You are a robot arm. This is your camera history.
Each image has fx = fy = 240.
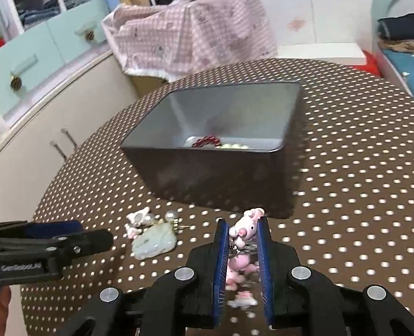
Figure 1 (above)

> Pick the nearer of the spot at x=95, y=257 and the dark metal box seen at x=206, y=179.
The dark metal box seen at x=206, y=179.
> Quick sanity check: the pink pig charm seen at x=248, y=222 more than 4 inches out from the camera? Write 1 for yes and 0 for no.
1
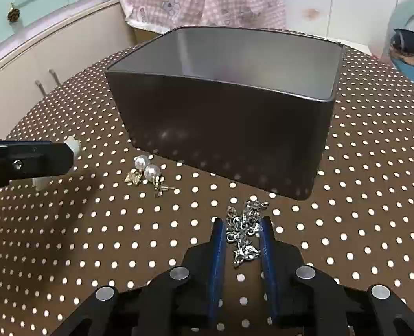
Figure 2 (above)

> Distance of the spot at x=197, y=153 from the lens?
6.1 inches.
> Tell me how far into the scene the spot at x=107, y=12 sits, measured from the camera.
32.3 inches.
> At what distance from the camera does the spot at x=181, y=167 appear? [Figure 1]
7.2 inches.
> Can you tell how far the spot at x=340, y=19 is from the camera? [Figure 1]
44.6 inches.
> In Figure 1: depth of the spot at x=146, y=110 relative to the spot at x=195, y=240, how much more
9.0 inches.
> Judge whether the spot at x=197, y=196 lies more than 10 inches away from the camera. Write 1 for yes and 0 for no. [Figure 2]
0
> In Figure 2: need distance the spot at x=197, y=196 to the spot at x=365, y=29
62.7 inches.
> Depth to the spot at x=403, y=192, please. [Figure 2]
4.9 inches.
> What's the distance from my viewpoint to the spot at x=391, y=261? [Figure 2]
3.9 inches.
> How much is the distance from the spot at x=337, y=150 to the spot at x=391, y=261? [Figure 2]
3.6 inches.
